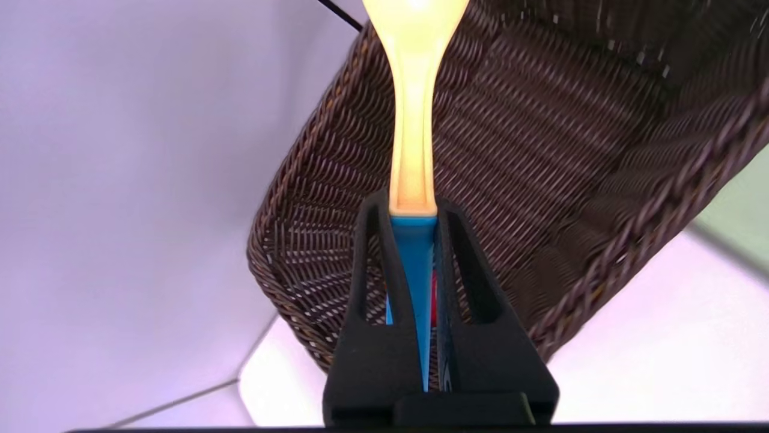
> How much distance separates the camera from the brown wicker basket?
Approximately 26.4 centimeters
